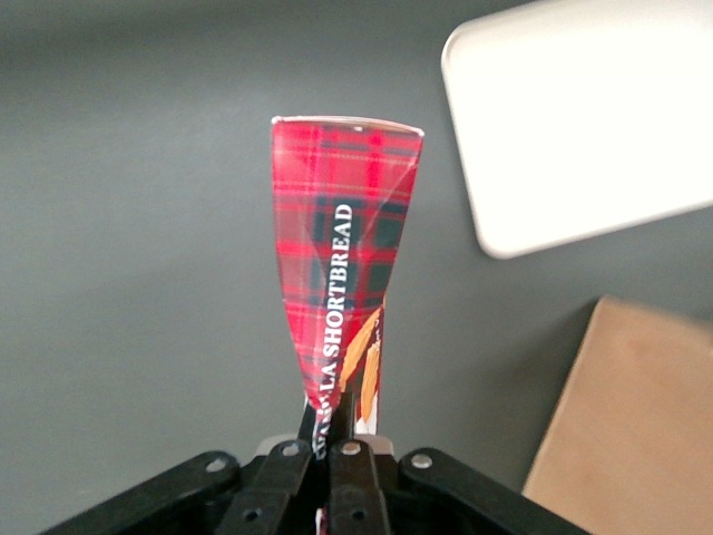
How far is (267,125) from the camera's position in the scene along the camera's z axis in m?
0.502

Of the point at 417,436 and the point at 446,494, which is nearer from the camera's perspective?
the point at 446,494

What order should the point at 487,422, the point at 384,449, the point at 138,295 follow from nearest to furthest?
the point at 384,449, the point at 138,295, the point at 487,422

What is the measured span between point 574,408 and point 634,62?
1.357 ft

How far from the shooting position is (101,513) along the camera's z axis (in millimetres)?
91

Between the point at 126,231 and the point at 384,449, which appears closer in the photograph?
the point at 384,449

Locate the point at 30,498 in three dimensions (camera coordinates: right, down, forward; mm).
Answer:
(-463, 317, 607)

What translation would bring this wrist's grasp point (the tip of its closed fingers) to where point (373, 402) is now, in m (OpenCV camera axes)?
(0.018, -0.002, 0.005)

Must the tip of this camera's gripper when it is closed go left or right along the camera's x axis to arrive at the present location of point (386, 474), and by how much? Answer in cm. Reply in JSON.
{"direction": "right", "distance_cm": 1.9}

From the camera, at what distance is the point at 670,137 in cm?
50.7

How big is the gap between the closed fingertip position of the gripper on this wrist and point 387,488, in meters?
0.060

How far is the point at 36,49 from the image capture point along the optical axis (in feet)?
1.584

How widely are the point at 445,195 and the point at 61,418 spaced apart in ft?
1.924

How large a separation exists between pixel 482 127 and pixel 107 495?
0.704 meters

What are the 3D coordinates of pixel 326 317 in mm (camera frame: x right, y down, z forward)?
(-9, 12, 119)

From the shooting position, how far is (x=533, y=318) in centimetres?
55.5

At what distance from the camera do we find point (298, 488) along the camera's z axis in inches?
3.81

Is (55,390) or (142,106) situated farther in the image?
(55,390)

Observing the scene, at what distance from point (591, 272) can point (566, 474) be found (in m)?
0.249

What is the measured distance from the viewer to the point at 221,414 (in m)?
0.581

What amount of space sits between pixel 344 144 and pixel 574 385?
1.799 ft

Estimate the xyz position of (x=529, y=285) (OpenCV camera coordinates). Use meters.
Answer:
(0.215, 0.016, 0.546)

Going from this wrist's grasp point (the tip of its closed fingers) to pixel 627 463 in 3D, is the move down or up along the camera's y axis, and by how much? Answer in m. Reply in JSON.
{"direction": "down", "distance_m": 0.140}

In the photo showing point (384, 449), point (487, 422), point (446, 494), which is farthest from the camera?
point (487, 422)

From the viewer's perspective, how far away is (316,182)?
113mm

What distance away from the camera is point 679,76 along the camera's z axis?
1.615 ft

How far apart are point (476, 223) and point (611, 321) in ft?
0.653
